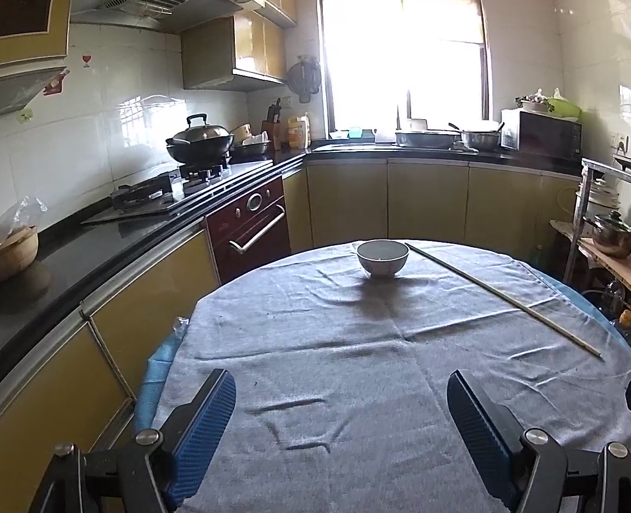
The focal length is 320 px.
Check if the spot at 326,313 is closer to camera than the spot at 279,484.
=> no
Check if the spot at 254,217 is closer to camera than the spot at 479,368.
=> no
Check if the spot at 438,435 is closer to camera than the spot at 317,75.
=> yes
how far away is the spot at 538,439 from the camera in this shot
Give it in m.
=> The spot at 538,439 sits about 0.058 m away.
